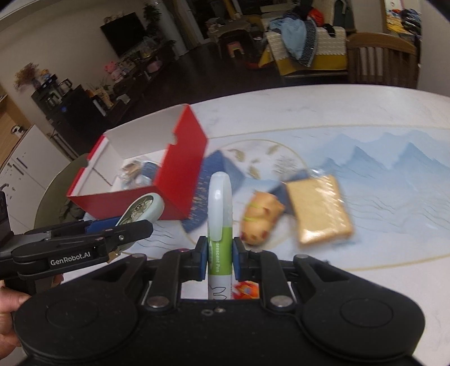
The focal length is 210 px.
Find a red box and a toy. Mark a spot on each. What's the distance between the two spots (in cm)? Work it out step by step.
Red box: at (96, 184), depth ~ 46.4 cm
Toy: at (263, 211), depth ~ 27.5 cm
Gap across the image ~ 37.7 cm
Depth gap = 46.4 - 27.5 = 18.9 cm
Total distance = sqrt(gap across the image**2 + depth gap**2) = sqrt(37.7**2 + 18.9**2) = 42.2 cm
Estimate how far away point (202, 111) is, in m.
0.57
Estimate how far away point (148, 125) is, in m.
0.46
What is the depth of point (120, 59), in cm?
263.6
